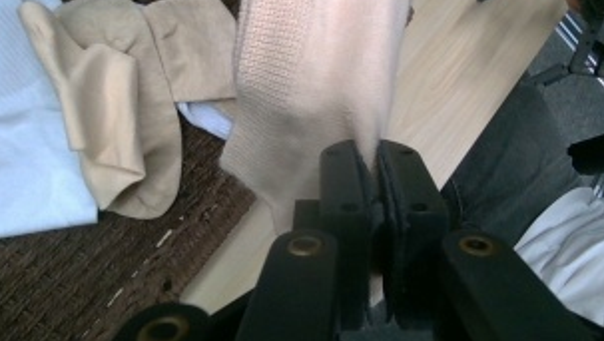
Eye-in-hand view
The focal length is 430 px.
Depth estimate for point (0, 98), please. Measure in centimeters. Roughly is fine. Don't use digits. -> thirty centimetres
Tell me how far into the scene point (555, 90) sits, measured from the camera. Measure in centimeters. Roughly is fine. Don't use digits. -> one hundred thirty-four centimetres
Along the viewing direction, how far away is the pale pink sock at pixel (317, 76)? Measure in centimeters. Roughly is fine. Don't use digits. -> twelve centimetres
Determine whether point (399, 236) is positioned farther from the camera than point (124, 132). Yes or no? -> no
What's the distance from my viewpoint to point (164, 2)? Measure in centimeters. Roughly is fine. Don't use digits. -> thirty-two centimetres
Point (401, 228) or point (74, 162): which one is farther away from the camera? -> point (74, 162)
